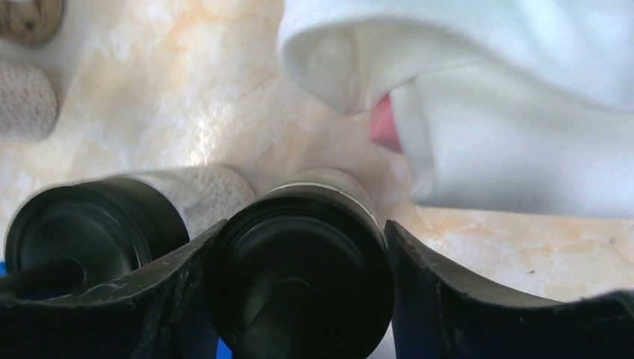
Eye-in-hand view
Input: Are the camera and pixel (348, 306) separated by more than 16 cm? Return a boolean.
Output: false
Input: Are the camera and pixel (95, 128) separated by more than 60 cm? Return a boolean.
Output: false
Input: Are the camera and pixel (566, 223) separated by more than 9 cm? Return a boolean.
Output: true
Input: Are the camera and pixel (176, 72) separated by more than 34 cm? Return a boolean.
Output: false
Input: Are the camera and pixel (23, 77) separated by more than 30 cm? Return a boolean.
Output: false
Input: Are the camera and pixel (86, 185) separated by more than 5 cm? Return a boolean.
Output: true
